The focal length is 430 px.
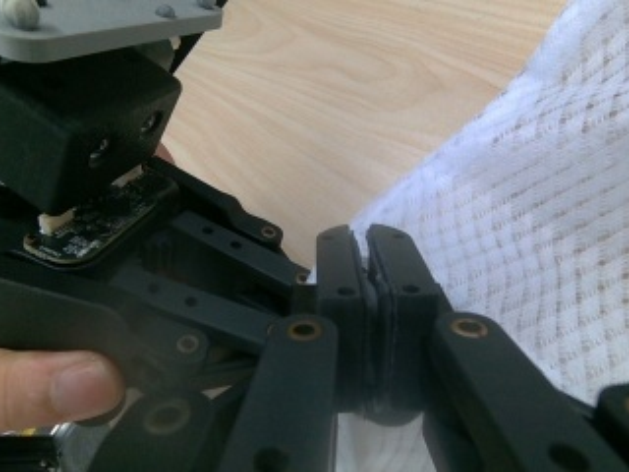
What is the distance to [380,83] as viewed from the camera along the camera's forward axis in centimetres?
23.3

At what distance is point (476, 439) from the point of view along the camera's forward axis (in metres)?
0.06

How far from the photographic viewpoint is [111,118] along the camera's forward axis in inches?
3.44

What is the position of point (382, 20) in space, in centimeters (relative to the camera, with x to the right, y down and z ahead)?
(4.0, -12.7, 25.0)

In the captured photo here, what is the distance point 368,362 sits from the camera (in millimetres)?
94

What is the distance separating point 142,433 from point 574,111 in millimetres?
164

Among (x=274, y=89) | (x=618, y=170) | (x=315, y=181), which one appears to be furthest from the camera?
(x=274, y=89)

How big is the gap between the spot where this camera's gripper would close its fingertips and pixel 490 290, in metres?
0.07

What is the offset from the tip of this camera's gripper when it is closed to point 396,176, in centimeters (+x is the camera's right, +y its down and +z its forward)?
(2.9, -3.5, 9.4)

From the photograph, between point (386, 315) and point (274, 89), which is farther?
point (274, 89)

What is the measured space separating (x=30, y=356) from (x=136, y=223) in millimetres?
39

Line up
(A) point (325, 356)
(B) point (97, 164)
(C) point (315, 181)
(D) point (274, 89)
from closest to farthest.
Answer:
(A) point (325, 356) → (B) point (97, 164) → (C) point (315, 181) → (D) point (274, 89)

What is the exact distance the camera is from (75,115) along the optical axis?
0.267 feet

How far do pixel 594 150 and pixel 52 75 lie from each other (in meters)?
0.16

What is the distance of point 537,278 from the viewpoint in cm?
14.9

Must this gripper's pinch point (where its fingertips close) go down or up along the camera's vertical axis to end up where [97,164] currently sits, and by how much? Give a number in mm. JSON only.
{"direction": "up", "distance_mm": 22}

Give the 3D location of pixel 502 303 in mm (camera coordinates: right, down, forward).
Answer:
(67, 24, 152)

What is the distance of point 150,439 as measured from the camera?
60 millimetres

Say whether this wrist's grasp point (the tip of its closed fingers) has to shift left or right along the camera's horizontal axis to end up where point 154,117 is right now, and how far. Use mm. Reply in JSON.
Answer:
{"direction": "left", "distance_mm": 50}

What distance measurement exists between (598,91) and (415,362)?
124 millimetres

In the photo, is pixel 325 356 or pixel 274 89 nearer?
pixel 325 356

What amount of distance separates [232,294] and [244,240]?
17mm

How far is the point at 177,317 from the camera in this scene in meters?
0.09

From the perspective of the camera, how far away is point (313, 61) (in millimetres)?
273

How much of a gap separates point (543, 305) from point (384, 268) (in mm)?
81

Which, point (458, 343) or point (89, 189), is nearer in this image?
point (458, 343)

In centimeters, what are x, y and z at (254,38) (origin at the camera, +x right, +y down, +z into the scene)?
(-4.5, -14.9, 32.1)
